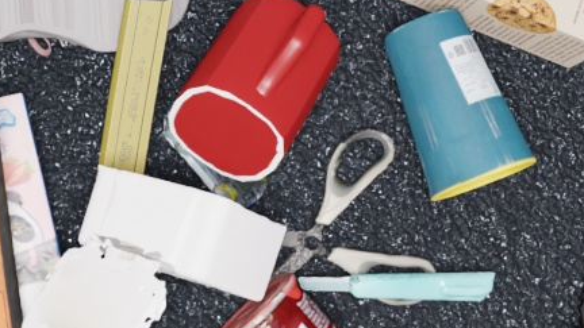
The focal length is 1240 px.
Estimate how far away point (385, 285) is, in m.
0.857
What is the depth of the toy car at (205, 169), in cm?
86.5
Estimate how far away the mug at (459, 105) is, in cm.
87.9
